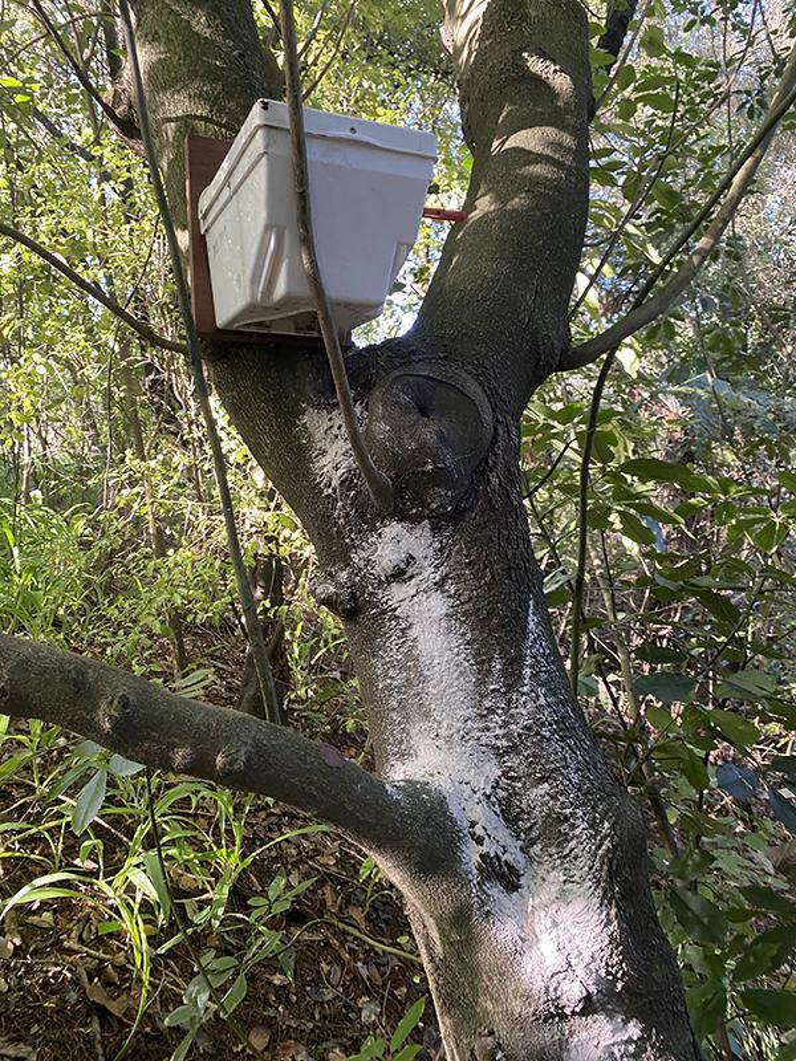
### How far off is the spot at (216, 43) from whoever took this picture?
[A] 2.123 m [B] 1.070 m
B

### Which is the more faraway one, the green leaf at (89, 803) or the brown wooden backing board at (199, 264)?
[A] the brown wooden backing board [B] the green leaf
B

### Please give distance of the knot on trunk at (429, 434) from the green leaf at (89, 803).
[A] 0.955 m [B] 0.624 m
B

### i need the depth for the knot on trunk at (429, 434)
[A] 1.815 m [B] 0.923 m [C] 7.025 m [D] 3.571 m
B

